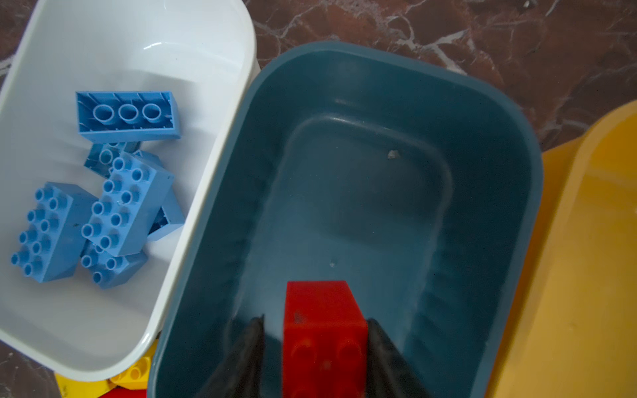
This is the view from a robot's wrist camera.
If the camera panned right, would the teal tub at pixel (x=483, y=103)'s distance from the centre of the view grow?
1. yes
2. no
2. no

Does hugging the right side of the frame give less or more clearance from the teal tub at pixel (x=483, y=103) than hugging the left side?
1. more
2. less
2. less

